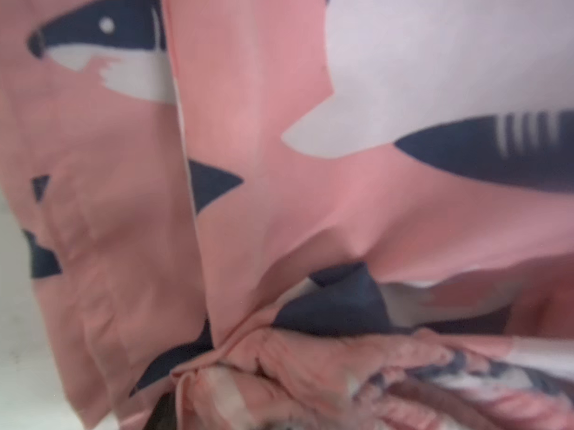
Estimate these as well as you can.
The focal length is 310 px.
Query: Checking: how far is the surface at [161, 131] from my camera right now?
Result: Approximately 2.9 in
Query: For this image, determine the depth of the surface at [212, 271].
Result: Approximately 3.3 in
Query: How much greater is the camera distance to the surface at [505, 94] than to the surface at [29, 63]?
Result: Approximately 1.0 in
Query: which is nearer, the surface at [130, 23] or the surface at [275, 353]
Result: The surface at [130, 23]
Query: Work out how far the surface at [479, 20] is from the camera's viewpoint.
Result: Approximately 3.1 in
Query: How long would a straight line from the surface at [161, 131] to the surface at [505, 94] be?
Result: Approximately 3.2 in
